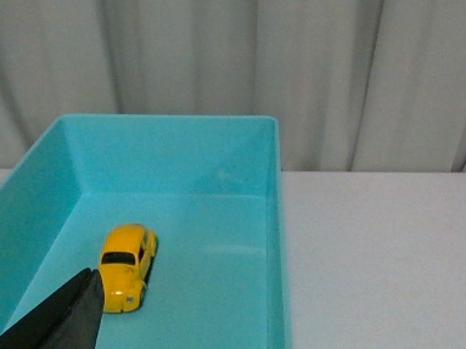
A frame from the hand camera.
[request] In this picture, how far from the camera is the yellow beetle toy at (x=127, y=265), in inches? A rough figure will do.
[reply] 16 in
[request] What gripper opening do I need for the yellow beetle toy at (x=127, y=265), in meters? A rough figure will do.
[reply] 0.04 m
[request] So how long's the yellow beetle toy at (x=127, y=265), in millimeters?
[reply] 79 mm
